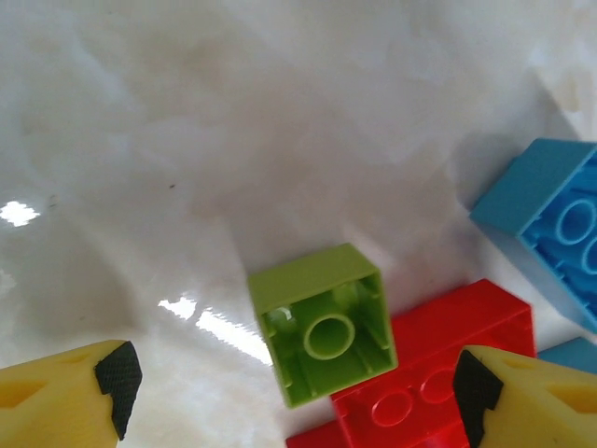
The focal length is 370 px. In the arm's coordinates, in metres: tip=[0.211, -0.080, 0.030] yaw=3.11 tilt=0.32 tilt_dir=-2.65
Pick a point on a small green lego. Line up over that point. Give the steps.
Small green lego: at (322, 322)
Going straight down, the gripper lands at: (288, 344)
Error right in the image ~ 0.010 m
Error up in the image ~ 0.005 m
Image right, in the arm's axes = (cos(yaw), sin(yaw)) = (cos(3.11), sin(3.11)) = (-1.000, 0.032)
Image up, in the arm's axes = (-sin(yaw), cos(yaw)) = (-0.032, -1.000)
Move = error right * image right + error up * image up = 0.010 * (-1.000, 0.032) + 0.005 * (-0.032, -1.000) = (-0.010, -0.005) m
New position = tip + move = (0.211, -0.080) + (-0.010, -0.005) = (0.201, -0.085) m
Length of the move = sqrt((-0.010)**2 + (-0.005)**2) = 0.011 m
Already lined up (within 0.02 m)? 0.011 < 0.02, so yes
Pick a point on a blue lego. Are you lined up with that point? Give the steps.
Blue lego: at (550, 224)
Going straight down, the gripper lands at: (288, 344)
Error right in the image ~ 0.072 m
Error up in the image ~ 0.031 m
Image right, in the arm's axes = (cos(yaw), sin(yaw)) = (cos(3.11), sin(3.11)) = (-1.000, 0.032)
Image up, in the arm's axes = (-sin(yaw), cos(yaw)) = (-0.032, -1.000)
Move = error right * image right + error up * image up = 0.072 * (-1.000, 0.032) + 0.031 * (-0.032, -1.000) = (-0.073, -0.029) m
New position = tip + move = (0.211, -0.080) + (-0.073, -0.029) = (0.138, -0.109) m
Length of the move = sqrt((-0.073)**2 + (-0.029)**2) = 0.079 m
Lined up (within 0.02 m)? 0.079 >= 0.02, so no
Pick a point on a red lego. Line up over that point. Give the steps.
Red lego: at (438, 373)
Going straight down, the gripper lands at: (288, 344)
Error right in the image ~ 0.045 m
Error up in the image ~ -0.015 m
Image right, in the arm's axes = (cos(yaw), sin(yaw)) = (cos(3.11), sin(3.11)) = (-1.000, 0.032)
Image up, in the arm's axes = (-sin(yaw), cos(yaw)) = (-0.032, -1.000)
Move = error right * image right + error up * image up = 0.045 * (-1.000, 0.032) + (-0.015) * (-0.032, -1.000) = (-0.045, 0.016) m
New position = tip + move = (0.211, -0.080) + (-0.045, 0.016) = (0.166, -0.064) m
Length of the move = sqrt((-0.045)**2 + 0.016**2) = 0.048 m
Already lined up (within 0.02 m)? 0.048 >= 0.02, so no
